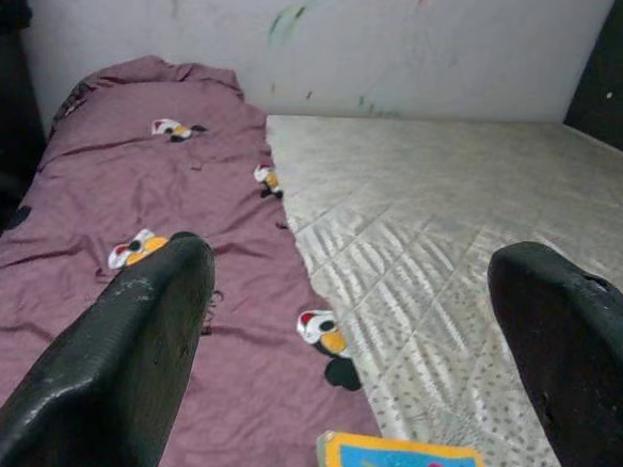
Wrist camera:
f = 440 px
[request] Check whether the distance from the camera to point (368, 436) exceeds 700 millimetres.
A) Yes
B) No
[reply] B) No
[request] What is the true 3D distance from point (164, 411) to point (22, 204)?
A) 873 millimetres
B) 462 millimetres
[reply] A) 873 millimetres
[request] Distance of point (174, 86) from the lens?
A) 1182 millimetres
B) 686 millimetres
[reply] A) 1182 millimetres
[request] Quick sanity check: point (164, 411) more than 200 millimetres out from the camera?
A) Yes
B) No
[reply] B) No
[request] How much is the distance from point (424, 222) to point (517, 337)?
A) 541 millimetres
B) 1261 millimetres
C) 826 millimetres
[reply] C) 826 millimetres
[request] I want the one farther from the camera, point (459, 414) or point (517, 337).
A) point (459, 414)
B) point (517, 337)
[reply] A) point (459, 414)
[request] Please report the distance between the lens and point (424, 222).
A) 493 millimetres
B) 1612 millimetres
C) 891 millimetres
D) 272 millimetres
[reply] C) 891 millimetres
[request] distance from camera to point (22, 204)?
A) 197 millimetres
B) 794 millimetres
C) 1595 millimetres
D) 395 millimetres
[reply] B) 794 millimetres
